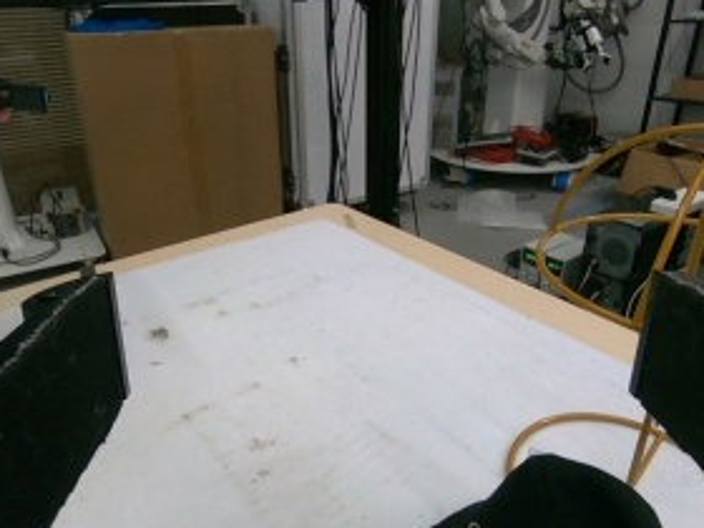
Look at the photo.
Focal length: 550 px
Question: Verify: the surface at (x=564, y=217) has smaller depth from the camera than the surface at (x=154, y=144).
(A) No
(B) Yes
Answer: A

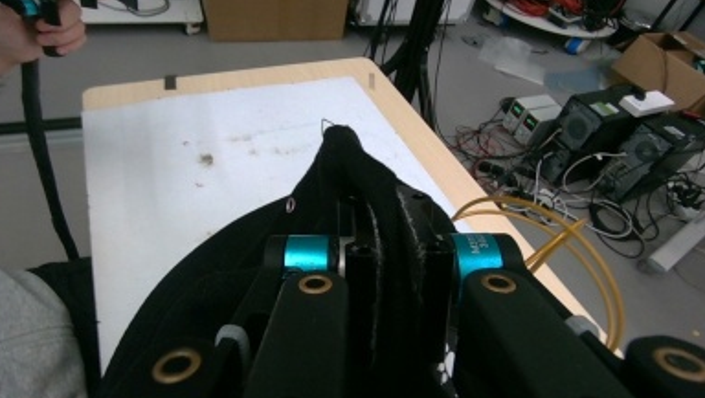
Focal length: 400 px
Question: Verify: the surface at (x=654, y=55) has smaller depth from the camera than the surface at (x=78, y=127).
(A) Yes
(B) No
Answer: B

